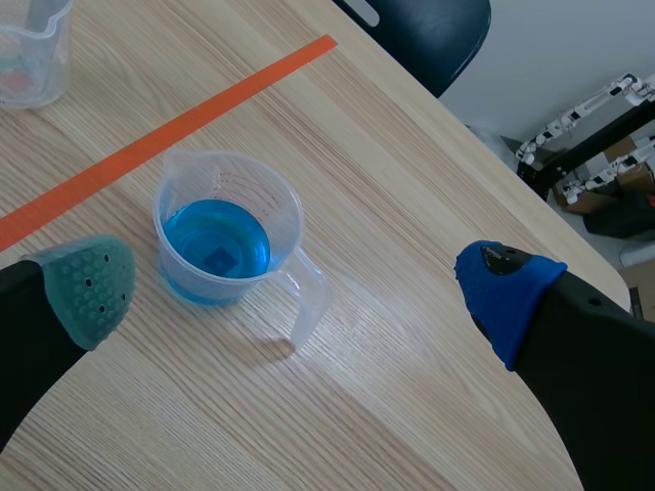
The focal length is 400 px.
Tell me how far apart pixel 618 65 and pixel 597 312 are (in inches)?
66.54

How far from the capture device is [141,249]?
301 millimetres

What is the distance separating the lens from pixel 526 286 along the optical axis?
90 millimetres

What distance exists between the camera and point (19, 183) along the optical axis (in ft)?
0.929

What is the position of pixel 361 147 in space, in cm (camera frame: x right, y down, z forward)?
(3.1, -10.6, 44.4)

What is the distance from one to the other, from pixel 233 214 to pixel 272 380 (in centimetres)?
13.0

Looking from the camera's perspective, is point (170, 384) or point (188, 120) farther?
point (188, 120)

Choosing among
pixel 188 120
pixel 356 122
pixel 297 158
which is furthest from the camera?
pixel 356 122

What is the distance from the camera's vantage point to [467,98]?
1495 millimetres

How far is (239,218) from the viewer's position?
0.311m

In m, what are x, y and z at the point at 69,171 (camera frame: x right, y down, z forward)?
(-0.201, -0.055, 0.301)

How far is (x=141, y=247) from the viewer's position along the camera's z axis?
0.302 meters

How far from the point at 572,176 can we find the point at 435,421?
66.85 inches

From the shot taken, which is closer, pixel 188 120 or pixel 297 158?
pixel 188 120

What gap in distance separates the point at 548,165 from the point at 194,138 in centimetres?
170.2

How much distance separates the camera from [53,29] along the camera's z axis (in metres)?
0.247

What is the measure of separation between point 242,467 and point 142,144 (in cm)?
26.4

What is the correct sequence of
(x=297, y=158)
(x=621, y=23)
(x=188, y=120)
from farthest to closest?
(x=621, y=23) → (x=297, y=158) → (x=188, y=120)

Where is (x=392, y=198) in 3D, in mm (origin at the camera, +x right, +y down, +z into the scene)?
(63, -48, 432)

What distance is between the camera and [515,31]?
1246 mm

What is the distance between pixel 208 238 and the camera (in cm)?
30.9

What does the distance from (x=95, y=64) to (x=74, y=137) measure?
3.17 inches

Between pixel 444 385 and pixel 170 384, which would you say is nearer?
pixel 170 384
